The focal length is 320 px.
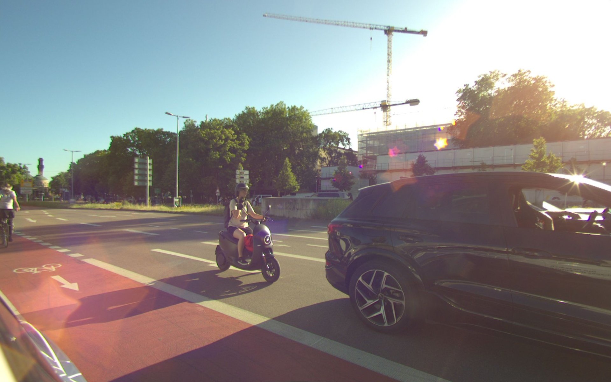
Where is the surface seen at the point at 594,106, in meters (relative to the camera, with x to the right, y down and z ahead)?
(50.04, -13.80, 54.15)

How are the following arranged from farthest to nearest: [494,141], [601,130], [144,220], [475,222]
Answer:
[601,130] > [494,141] > [144,220] > [475,222]

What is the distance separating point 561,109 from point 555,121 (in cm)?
307

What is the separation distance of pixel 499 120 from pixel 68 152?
6907 cm

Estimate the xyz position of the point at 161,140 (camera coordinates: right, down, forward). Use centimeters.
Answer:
(-3309, -1140, 7548)

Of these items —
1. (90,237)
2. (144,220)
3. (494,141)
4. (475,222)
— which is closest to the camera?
(475,222)

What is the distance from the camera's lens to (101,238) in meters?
11.3

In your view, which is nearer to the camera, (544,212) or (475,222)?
(475,222)

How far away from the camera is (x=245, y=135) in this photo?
68.5m

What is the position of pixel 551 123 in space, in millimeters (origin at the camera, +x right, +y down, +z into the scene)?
(35668, -9086, 45093)

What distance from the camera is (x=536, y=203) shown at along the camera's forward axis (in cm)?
320

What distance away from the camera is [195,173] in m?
60.5

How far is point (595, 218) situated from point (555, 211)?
0.34 meters

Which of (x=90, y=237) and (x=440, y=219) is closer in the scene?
(x=440, y=219)

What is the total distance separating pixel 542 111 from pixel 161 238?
178 feet

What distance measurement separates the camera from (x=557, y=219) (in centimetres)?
324

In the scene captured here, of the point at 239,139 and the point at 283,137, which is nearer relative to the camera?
the point at 239,139

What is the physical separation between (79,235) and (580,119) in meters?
70.8

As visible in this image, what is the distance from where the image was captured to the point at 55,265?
7.01 meters

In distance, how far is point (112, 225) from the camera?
1639 cm

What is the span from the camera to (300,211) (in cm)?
1691

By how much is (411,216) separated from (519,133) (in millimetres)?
58540

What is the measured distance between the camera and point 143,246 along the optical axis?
30.8ft
